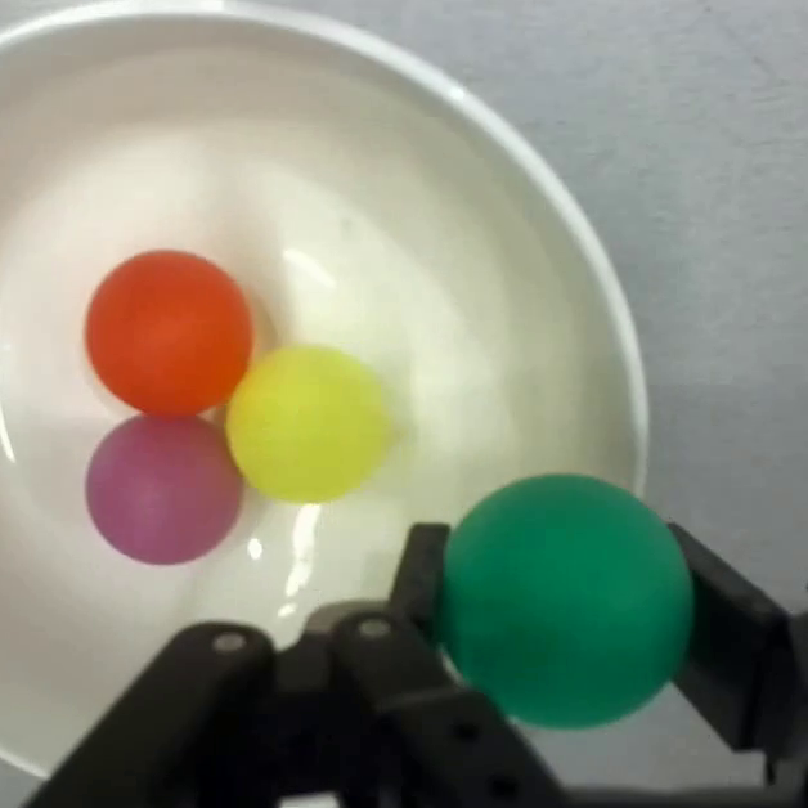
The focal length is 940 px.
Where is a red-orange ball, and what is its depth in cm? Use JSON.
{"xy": [169, 317], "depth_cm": 20.5}
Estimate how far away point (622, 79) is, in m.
0.23
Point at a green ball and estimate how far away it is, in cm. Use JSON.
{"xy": [562, 628], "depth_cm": 14.9}
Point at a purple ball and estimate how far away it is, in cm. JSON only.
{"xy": [162, 477], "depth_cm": 22.8}
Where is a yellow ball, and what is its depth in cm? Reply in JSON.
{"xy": [305, 426], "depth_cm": 21.4}
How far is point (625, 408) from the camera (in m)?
0.19
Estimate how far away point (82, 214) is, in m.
0.22
